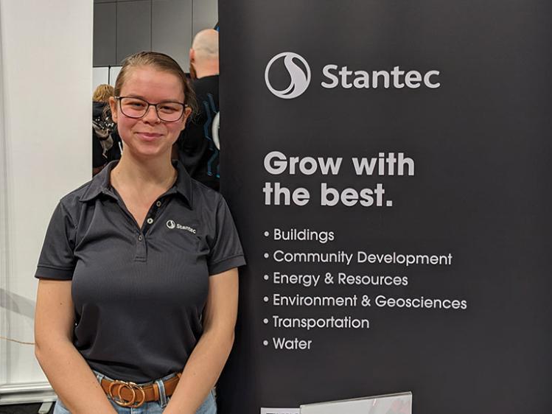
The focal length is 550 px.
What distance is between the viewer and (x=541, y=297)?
1.31 metres

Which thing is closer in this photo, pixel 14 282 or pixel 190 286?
pixel 190 286

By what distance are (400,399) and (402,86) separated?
75 centimetres

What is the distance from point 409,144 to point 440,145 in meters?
0.07

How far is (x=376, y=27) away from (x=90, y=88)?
1.84 m

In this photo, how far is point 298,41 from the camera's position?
1315 mm

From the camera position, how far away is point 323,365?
1.36 meters

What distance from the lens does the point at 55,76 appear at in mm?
2696

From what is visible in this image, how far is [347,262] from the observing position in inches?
52.7

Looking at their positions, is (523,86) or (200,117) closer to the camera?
(523,86)

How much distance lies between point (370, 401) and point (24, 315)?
2118 mm

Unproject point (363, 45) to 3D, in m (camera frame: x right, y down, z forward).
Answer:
(0.21, -0.38, 1.30)

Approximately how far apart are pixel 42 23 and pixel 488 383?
2.50 metres

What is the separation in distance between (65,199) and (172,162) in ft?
1.11

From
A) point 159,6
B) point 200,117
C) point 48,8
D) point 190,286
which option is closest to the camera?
point 190,286

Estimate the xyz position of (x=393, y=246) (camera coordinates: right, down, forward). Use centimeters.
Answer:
(28, 9, 133)

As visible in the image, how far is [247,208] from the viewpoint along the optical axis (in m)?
1.36

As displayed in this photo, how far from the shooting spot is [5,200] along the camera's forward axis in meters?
2.76

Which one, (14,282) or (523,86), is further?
(14,282)

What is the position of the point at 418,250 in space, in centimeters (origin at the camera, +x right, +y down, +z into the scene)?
(34, 10, 132)

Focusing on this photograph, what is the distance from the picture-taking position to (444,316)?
1329 millimetres

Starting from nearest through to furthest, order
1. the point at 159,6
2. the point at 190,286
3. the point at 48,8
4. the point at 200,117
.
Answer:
the point at 190,286, the point at 200,117, the point at 48,8, the point at 159,6

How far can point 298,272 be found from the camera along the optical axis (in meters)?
1.35
